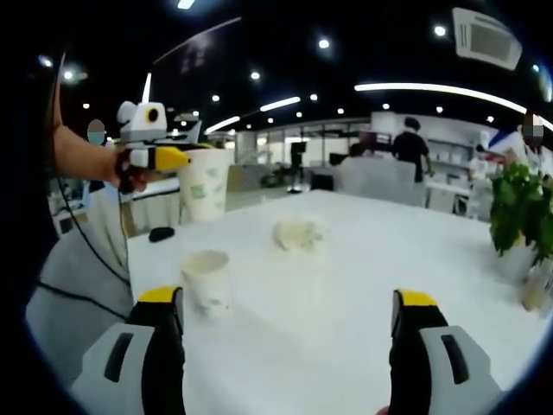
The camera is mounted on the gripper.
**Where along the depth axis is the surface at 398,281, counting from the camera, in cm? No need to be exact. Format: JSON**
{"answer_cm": 30}

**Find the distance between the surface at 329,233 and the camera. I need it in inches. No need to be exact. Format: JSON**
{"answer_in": 22}

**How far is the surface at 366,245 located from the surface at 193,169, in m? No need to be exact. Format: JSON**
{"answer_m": 0.46}

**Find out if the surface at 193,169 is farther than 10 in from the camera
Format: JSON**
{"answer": false}

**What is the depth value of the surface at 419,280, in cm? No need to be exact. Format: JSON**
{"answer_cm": 29}

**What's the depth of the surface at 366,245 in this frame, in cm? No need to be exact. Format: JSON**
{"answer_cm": 47}

